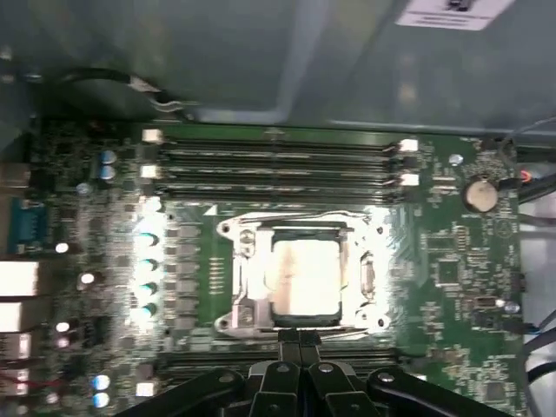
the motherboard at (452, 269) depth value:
8.6 inches.
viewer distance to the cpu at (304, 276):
7.9 inches.
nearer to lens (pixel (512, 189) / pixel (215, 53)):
Pixel (215, 53).
